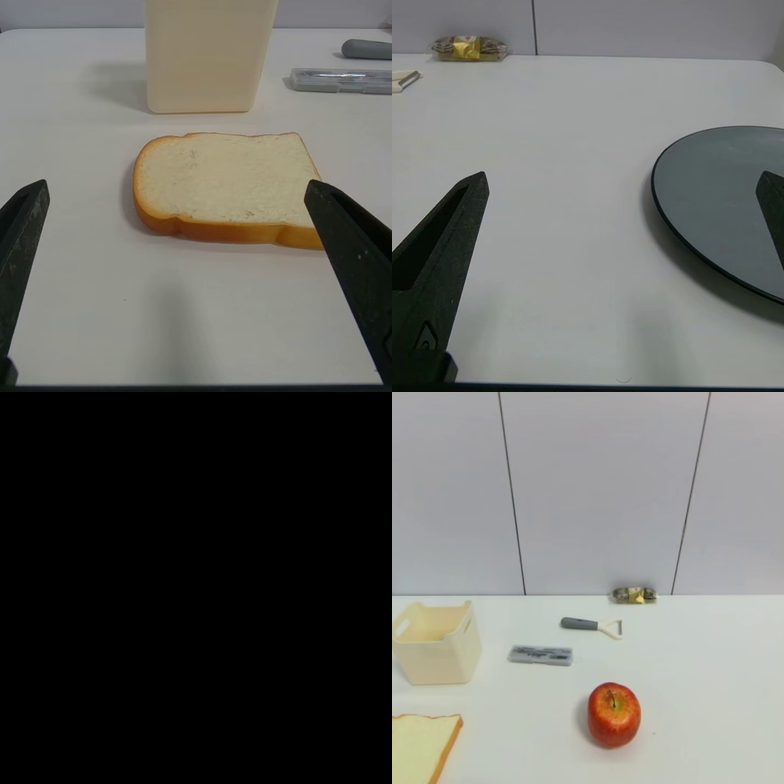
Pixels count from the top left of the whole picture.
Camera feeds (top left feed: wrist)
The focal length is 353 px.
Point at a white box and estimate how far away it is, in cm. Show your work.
Pixel: (205, 54)
Edge pixels: (146, 56), (265, 56)
Apparent size = 265 - 146 = 119 px
True size ≈ 10.8 cm
Distance from the camera = focal length · true size / apparent size = 353 · 10.8 / 119 = 32.0 cm
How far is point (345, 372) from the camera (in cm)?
16.8
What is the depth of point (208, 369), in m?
0.17
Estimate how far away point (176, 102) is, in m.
0.35
